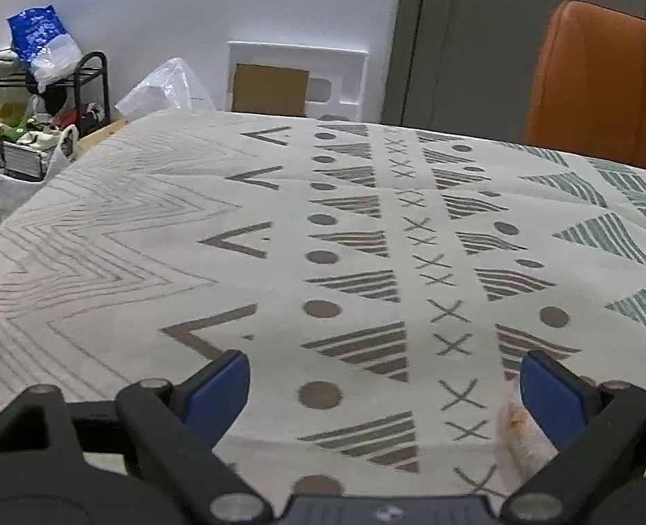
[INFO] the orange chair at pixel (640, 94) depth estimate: 2.2 feet
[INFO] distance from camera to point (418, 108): 5.3 feet
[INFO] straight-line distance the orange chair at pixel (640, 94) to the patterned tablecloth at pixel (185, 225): 2.4 feet
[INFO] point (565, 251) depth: 1.0 feet
